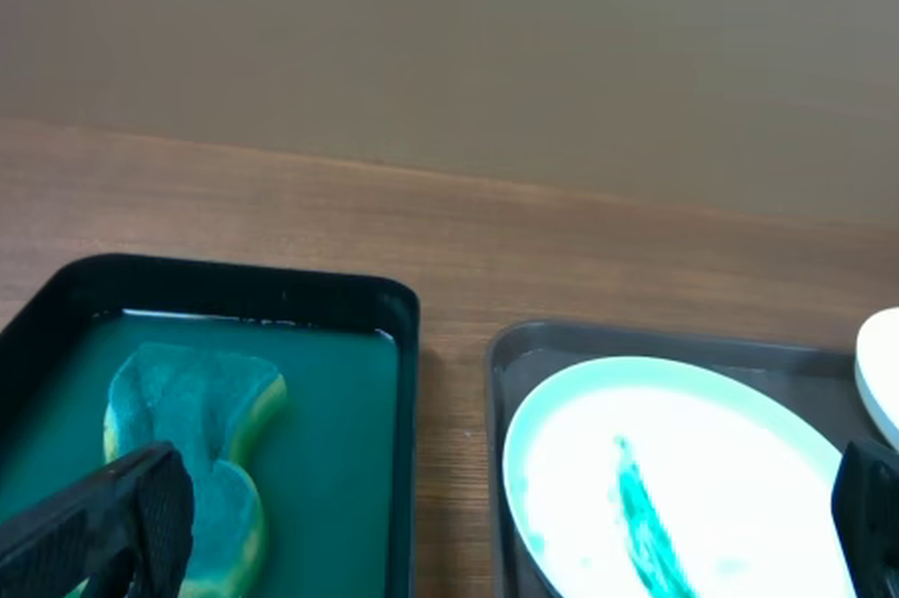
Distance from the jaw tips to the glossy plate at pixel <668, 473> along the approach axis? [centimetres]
19.2 centimetres.
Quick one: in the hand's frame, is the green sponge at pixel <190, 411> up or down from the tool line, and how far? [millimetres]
130 millimetres down.
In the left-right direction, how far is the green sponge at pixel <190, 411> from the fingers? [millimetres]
152 millimetres to the left.
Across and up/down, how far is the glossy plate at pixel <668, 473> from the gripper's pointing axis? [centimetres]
8.5 centimetres to the right, 19.4 centimetres down.
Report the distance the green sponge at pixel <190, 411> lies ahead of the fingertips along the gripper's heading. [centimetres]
16.6 centimetres.
